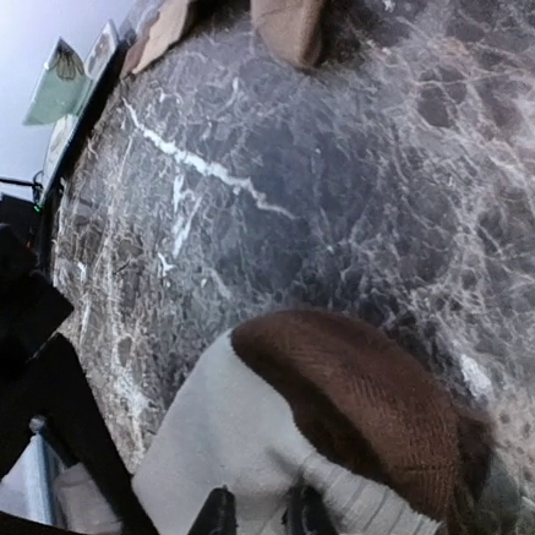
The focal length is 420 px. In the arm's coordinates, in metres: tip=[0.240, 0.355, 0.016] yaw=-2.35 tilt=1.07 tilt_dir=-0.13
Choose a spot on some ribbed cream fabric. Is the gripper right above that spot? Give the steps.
Ribbed cream fabric: pixel (228, 433)
Where the gripper would land: (275, 505)
Error right in the image ≈ -0.015 m
Error up in the image ≈ 0.018 m
Image right, in the arm's axes = (cos(yaw), sin(yaw)) = (cos(-2.35), sin(-2.35)) = (-0.703, -0.711)
Image up, in the arm's axes = (-sin(yaw), cos(yaw)) = (0.711, -0.703)
Move = error right × image right + error up × image up = -0.015 × (-0.703, -0.711) + 0.018 × (0.711, -0.703) = (0.023, -0.002) m
Target = tip + move = (0.240, 0.355) + (0.023, -0.002) = (0.263, 0.353) m
Length of the move = √(0.023² + (-0.002)²) = 0.023 m
Lined up (within 0.02 m)? 0.023 ≥ 0.02, so no
